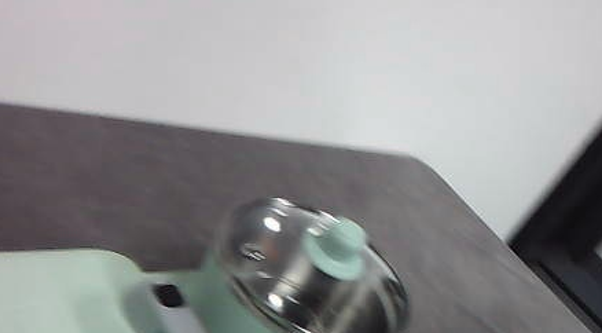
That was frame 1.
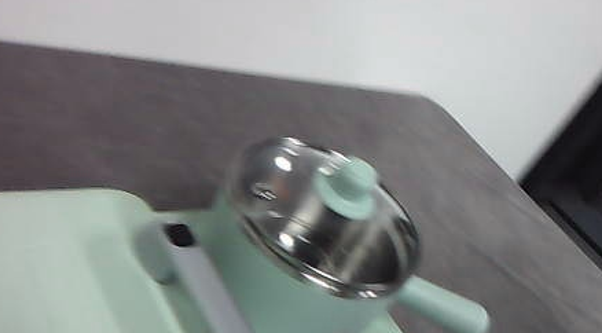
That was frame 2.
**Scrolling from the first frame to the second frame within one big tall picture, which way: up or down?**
Down

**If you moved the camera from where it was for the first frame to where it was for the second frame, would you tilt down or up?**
Down

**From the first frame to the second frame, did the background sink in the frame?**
No

